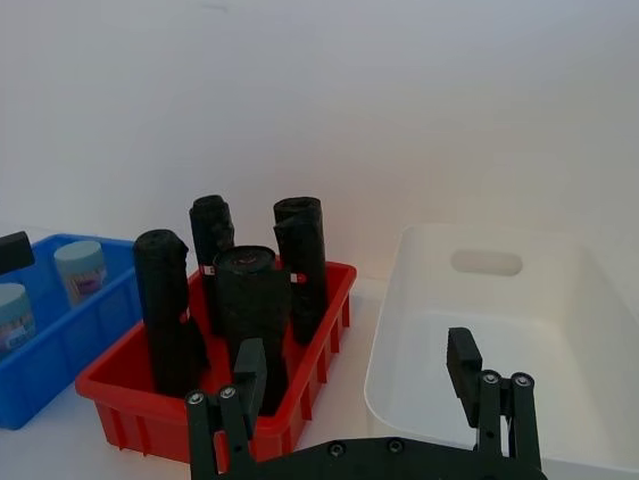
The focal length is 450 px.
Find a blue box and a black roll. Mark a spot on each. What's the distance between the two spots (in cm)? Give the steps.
Blue box: pixel (27, 378), depth ≈ 39.2 cm
Black roll: pixel (298, 215), depth ≈ 42.7 cm
Offset in the image plane ≈ 27.6 cm
Depth offset = 42.7 - 39.2 = 3.5 cm
Total distance = sqrt(offset in the image plane^2 + depth offset^2) = sqrt(27.6^2 + 3.5^2) = 27.8 cm
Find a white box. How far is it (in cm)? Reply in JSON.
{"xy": [544, 314], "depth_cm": 50.3}
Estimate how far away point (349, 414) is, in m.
0.408
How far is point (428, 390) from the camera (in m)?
0.429
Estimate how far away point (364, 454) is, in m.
0.110
